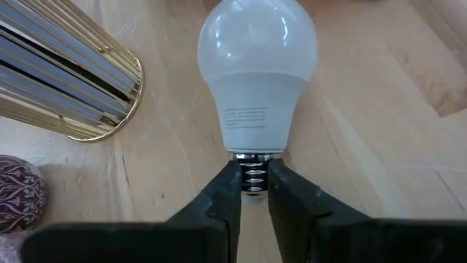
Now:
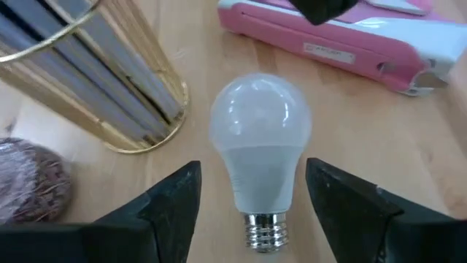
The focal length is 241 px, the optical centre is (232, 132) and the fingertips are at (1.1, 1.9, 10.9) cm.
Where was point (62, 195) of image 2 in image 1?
[34, 197]
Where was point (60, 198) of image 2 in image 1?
[30, 200]
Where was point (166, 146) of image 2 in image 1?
[130, 124]
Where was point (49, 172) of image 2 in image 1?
[12, 177]
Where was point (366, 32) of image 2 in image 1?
out of view
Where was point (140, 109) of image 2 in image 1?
[92, 92]
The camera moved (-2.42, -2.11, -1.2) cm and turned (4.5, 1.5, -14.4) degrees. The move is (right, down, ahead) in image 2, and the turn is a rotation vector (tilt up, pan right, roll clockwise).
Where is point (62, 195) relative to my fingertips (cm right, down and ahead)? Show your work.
In image 1: (34, 197)
Lens distortion: small
With the camera's turn undone = (34, 197) rotated by (-4.5, -1.5, 14.4) degrees = (7, 165)
Parallax in x = 7 - 62 = -55 px
Pixels from centre = 7 - 232 = -225 px
Depth = (focal length * move right - pixels from centre * move ahead) / parallax = (241 * (-2.42) - (-225) * (-1.2)) / (-55) = (-583.22 - 270) / (-55) = -853.22 / (-55) = 15.5 cm
Right of the camera ≈ -11.1 cm
Down from the camera ≈ 4.1 cm
From the fingertips = (right, down, depth) - fingertips = (-11.1, 4.1, 15.5) - (1.1, 1.9, 10.9) = (-12.2, 2.2, 4.6) cm
Between the fingers? no
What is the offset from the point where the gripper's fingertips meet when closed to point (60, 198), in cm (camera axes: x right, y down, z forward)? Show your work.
In image 1: (30, 200)
Lens distortion: small
With the camera's turn undone = (30, 200) rotated by (-4.5, -1.5, 14.4) degrees = (2, 167)
Parallax in x = 2 - 60 = -58 px
Pixels from centre = 2 - 232 = -230 px
Depth = (focal length * move right - pixels from centre * move ahead) / parallax = (241 * (-2.42) - (-230) * (-1.2)) / (-58) = (-583.22 - 276) / (-58) = -859.22 / (-58) = 14.8 cm
Right of the camera ≈ -10.8 cm
Down from the camera ≈ 4.1 cm
From the fingertips = (right, down, depth) - fingertips = (-10.8, 4.1, 14.8) - (1.1, 1.9, 10.9) = (-11.9, 2.2, 3.9) cm
Between the fingers? no
